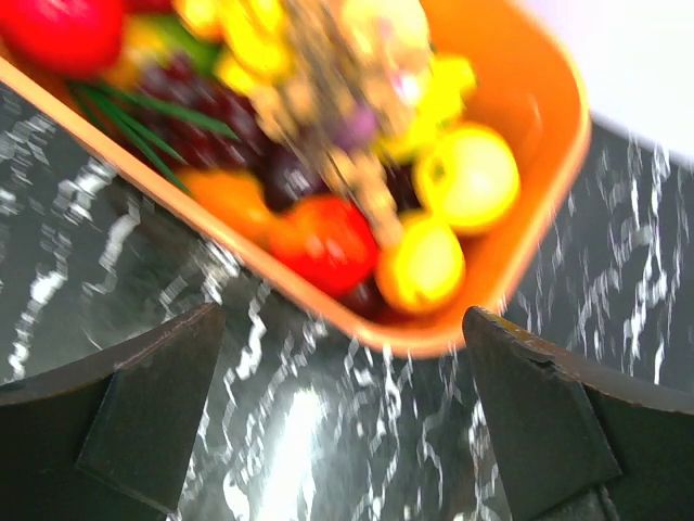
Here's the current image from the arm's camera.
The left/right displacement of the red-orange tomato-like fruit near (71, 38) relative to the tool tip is 17 cm to the left.
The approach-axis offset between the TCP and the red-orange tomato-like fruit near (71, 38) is 18 cm.
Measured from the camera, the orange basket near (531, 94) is 34 cm away.
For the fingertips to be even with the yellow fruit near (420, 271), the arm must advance 10 cm.
